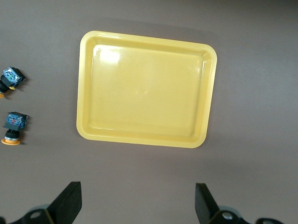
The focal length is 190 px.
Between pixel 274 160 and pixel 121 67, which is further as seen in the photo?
pixel 274 160

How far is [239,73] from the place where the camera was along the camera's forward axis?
20.23 inches

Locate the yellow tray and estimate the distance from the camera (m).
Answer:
[147,87], 0.509 m

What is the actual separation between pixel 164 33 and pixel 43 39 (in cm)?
30.0

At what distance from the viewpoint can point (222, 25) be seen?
49.6 centimetres

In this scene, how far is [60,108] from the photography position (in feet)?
1.676

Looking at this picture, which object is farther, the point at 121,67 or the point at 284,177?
the point at 284,177

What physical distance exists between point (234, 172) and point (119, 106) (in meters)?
0.378

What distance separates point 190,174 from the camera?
54.6 centimetres

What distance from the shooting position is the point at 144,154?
1.752 feet

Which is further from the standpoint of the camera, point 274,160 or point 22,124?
point 274,160

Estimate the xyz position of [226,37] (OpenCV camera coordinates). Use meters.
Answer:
(0.202, -0.193, 0.501)

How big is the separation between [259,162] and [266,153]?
2.9 centimetres

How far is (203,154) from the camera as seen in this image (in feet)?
1.772

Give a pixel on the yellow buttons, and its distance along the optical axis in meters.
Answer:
[8,80], 0.468 meters

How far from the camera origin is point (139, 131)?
1.720ft

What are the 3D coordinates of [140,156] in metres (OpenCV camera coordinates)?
(-0.024, 0.123, 0.534)

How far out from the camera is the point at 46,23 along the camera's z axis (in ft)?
1.579

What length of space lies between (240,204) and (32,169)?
0.603m
